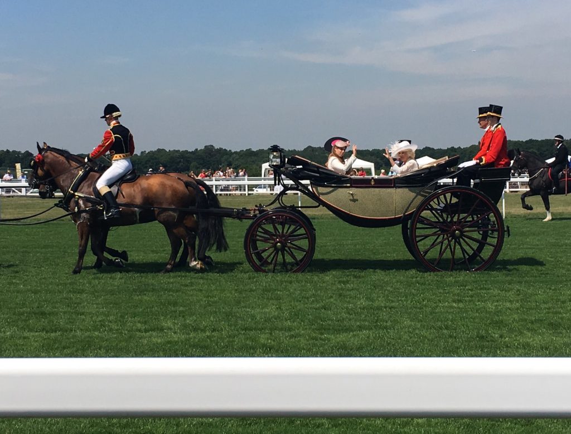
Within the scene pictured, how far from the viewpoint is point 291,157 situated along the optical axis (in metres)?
10.8

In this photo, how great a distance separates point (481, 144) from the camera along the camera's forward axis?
1084 centimetres

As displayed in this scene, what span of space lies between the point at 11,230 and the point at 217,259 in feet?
29.2

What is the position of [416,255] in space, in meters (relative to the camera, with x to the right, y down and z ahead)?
(1.77, 0.52, 10.74)

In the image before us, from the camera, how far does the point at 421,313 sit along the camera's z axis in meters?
7.93

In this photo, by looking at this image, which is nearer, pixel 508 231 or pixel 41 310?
pixel 41 310

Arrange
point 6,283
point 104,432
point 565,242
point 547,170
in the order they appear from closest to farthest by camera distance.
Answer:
point 104,432, point 6,283, point 565,242, point 547,170

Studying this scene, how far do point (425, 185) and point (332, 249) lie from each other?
14.4ft

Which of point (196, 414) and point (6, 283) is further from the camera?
point (6, 283)

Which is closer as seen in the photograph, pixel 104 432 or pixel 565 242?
pixel 104 432

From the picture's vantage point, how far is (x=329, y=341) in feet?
21.8

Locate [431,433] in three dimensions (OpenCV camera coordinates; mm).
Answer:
(830, 1229, 4527)

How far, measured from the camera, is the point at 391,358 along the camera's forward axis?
1659 millimetres

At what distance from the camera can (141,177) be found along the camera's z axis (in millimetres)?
11602

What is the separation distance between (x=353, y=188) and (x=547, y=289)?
280 cm

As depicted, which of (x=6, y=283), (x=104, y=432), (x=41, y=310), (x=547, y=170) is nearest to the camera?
(x=104, y=432)

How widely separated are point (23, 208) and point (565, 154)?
2114 centimetres

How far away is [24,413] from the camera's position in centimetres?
167

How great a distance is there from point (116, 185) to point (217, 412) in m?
10.1

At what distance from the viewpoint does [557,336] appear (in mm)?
6805

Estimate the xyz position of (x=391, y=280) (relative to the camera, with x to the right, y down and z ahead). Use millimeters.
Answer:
(1384, 832, 10461)

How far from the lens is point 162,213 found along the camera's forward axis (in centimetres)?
1139

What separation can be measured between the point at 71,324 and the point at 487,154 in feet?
19.4
